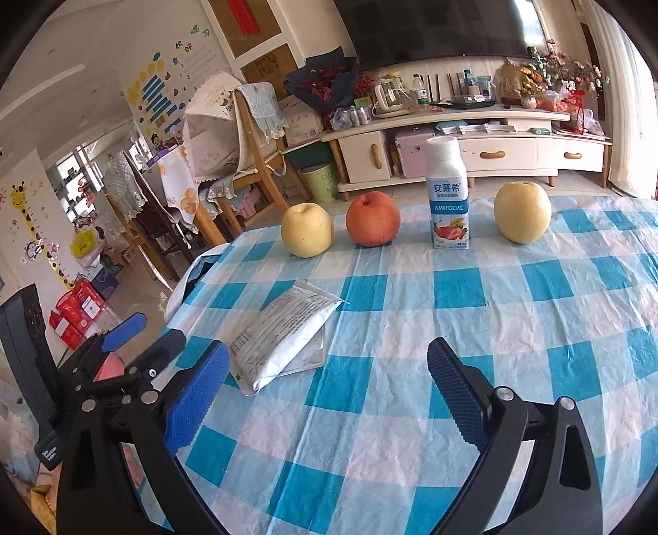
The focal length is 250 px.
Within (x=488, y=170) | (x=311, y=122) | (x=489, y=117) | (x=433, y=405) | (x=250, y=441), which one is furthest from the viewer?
(x=311, y=122)

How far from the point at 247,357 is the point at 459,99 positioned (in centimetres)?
150.4

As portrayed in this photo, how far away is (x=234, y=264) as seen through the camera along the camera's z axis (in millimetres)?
461

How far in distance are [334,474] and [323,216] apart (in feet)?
1.029

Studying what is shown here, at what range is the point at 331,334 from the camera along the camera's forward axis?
265 mm

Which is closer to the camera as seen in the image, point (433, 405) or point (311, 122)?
point (433, 405)

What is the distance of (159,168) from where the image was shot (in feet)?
3.524

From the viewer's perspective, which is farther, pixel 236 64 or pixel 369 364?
pixel 236 64

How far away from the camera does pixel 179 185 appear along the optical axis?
46.63 inches

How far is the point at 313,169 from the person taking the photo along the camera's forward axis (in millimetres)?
1509

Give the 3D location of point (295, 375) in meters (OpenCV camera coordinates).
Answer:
(-0.035, 0.104, 0.239)

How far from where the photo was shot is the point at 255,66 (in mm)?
1273

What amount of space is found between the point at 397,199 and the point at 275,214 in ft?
2.981

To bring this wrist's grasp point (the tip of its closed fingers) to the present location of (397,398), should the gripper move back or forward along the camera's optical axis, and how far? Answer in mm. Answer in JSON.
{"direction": "forward", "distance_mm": 60}

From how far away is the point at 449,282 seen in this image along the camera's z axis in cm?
26.1

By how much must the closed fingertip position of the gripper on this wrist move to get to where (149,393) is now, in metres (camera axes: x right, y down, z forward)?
(-0.065, 0.006, -0.065)

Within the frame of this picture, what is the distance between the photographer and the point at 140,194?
3.297 feet

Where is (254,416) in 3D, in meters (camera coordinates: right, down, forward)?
(-0.076, 0.143, 0.214)

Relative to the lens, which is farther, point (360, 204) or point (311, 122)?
point (311, 122)

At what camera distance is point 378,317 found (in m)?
0.262

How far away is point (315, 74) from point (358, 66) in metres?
0.256

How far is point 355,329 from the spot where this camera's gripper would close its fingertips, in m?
0.135

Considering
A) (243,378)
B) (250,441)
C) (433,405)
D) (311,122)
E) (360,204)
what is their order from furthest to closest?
(311,122) → (360,204) → (243,378) → (250,441) → (433,405)

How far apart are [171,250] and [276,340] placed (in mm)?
1576

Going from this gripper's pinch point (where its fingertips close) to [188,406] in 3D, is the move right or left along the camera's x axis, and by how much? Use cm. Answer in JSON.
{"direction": "left", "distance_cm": 5.1}

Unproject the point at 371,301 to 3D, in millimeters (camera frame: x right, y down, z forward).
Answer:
(46, 32, 283)

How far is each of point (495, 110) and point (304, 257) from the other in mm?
1281
